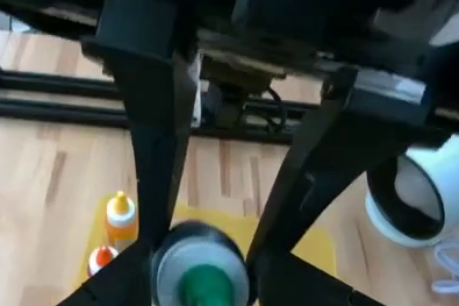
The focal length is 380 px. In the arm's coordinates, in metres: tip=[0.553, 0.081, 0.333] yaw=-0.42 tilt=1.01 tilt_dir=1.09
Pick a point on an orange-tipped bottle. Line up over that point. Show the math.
Orange-tipped bottle: at (121, 222)
Spot straight below the gripper: (210, 257)
Gap right in the image ~ -0.043 m
Gap up in the image ~ 0.140 m
Image right, in the arm's axes = (cos(yaw), sin(yaw)) = (cos(-0.42), sin(-0.42)) = (0.913, -0.408)
Image up, in the arm's axes = (-sin(yaw), cos(yaw)) = (0.408, 0.913)
Move = gap right * image right + gap up * image up = -0.043 * (0.913, -0.408) + 0.140 * (0.408, 0.913) = (0.018, 0.145) m
Target = tip + move = (0.553, 0.081) + (0.018, 0.145) = (0.571, 0.226) m
Distance to move = sqrt(0.018**2 + 0.145**2) = 0.146 m
Lined up already (within 0.02 m)? 0.146 >= 0.02, so no
